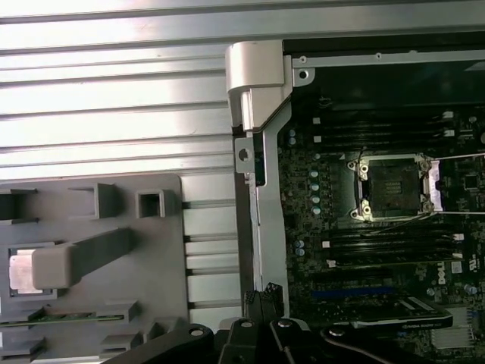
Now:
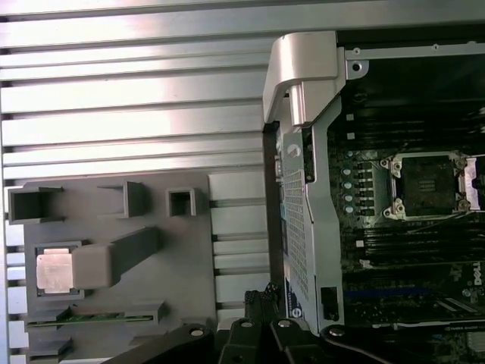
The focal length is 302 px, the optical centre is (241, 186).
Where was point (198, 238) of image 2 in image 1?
[170, 239]
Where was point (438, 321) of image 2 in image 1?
[396, 320]
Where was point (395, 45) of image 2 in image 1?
[340, 53]
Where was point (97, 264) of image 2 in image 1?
[56, 264]
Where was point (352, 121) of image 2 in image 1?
[318, 125]
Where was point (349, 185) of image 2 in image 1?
[317, 187]
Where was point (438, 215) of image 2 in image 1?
[404, 216]
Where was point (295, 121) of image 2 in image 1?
[246, 126]
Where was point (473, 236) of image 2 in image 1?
[437, 237]
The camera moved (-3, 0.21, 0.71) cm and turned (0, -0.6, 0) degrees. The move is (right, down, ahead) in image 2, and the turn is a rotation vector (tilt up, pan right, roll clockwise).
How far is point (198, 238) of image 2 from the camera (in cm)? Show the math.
Match in image 1: (170, 239)
Lens distortion: small
With the camera's turn undone = (170, 239) rotated by (0, 0.6, 0) degrees = (173, 239)
Parallax in x = 173 − 198 = -25 px
Pixels from centre = 173 − 241 = -68 px
Depth = (focal length × move right − pixels from centre × move ahead) / parallax = (302 × (-3) − (-68) × 0.71) / (-25) = (-906 − (-48.28)) / (-25) = -857.72 / (-25) = 34.3 cm
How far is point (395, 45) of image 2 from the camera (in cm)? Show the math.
Match in image 1: (340, 53)
Lens distortion: small
With the camera's turn undone = (340, 53) rotated by (0, 0.6, 0) degrees = (344, 53)
Parallax in x = 344 − 395 = -51 px
Pixels from centre = 344 − 241 = 103 px
Depth = (focal length × move right − pixels from centre × move ahead) / parallax = (302 × (-3) − 103 × 0.71) / (-51) = (-906 − 73.13) / (-51) = -979.13 / (-51) = 19.2 cm
